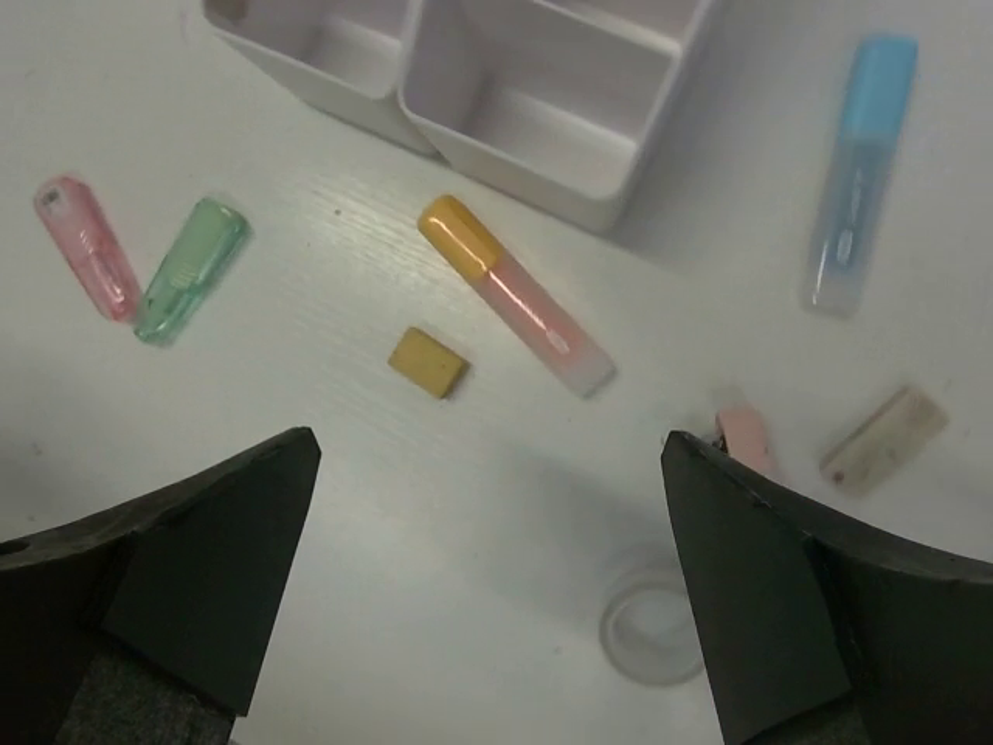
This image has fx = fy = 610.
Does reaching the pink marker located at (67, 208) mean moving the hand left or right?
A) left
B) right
A) left
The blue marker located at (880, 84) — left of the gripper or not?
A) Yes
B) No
B) No
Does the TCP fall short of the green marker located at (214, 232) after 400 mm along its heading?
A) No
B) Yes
A) No
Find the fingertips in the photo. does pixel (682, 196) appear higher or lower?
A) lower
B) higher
B) higher
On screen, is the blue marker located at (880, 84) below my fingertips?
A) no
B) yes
A) no
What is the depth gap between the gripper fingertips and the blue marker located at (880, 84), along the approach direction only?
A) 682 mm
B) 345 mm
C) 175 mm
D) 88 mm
C) 175 mm
